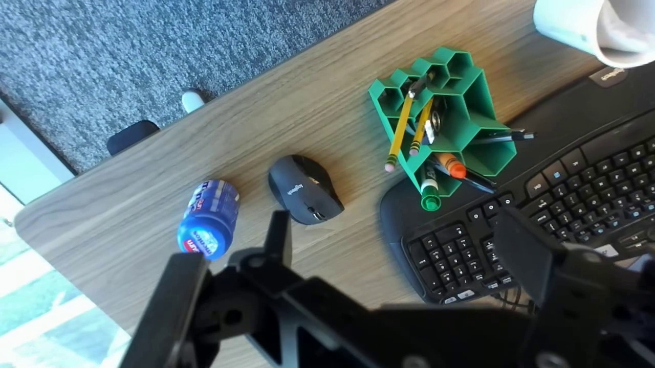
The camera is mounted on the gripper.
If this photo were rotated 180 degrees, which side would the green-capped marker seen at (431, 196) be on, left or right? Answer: Left.
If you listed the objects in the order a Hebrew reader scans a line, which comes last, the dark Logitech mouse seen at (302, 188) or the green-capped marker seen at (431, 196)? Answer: The dark Logitech mouse.
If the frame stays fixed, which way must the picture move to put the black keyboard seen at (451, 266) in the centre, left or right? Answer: Left.
